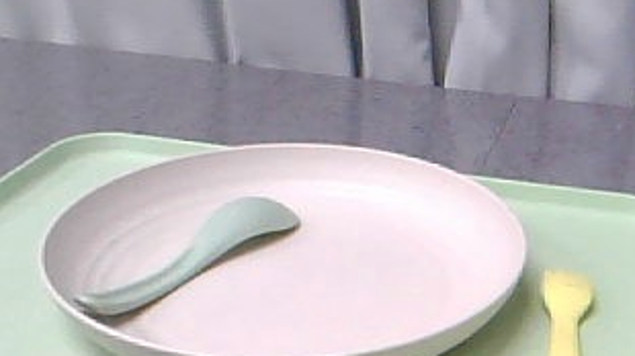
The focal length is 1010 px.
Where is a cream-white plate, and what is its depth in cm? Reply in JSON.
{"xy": [404, 256], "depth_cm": 53.1}
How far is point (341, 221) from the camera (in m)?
0.557
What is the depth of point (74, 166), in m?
0.612
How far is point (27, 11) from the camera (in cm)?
83.2
